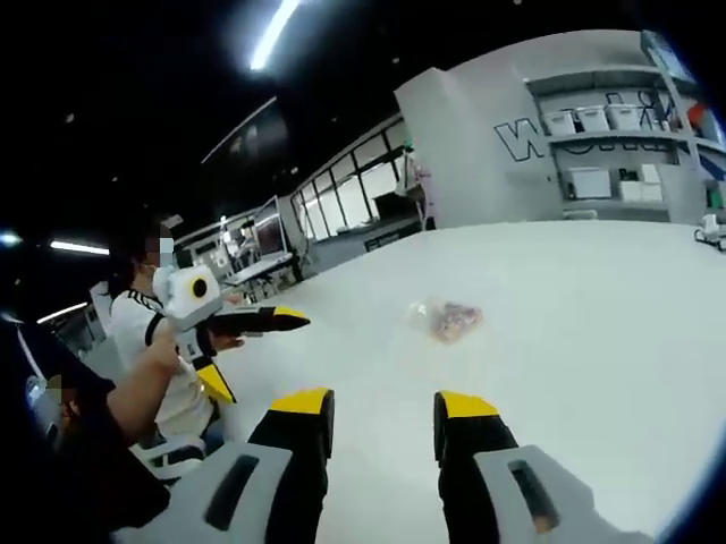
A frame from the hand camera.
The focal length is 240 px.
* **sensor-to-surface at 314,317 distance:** 1.8 feet
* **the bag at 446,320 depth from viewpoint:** 1.2 feet
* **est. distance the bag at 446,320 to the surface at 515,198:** 8.5 feet
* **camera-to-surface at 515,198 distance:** 7.4 feet
